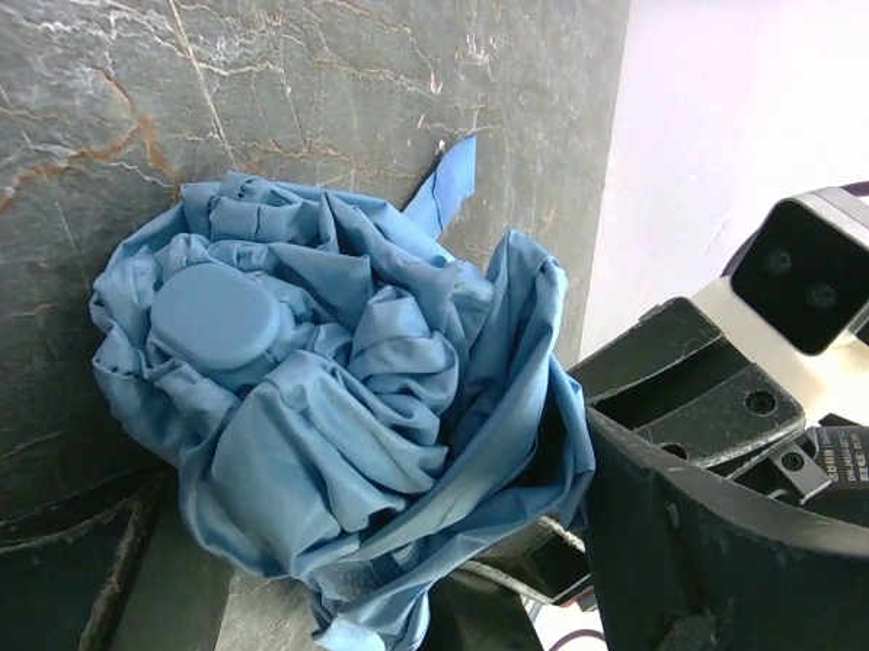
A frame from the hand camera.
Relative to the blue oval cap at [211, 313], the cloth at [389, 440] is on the right in the image.
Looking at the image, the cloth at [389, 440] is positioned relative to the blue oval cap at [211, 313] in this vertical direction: down.
